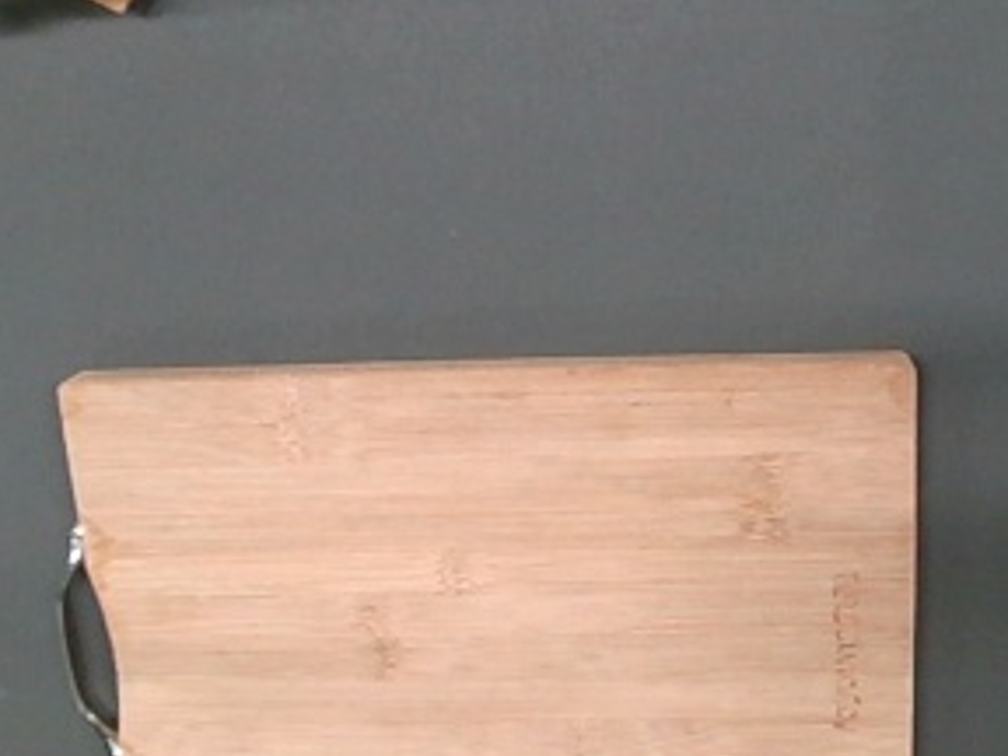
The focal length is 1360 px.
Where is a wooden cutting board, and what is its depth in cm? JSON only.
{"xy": [523, 631], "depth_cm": 54.3}
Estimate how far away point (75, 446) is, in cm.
53.4
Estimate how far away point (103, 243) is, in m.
0.524
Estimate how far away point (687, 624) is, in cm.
53.8
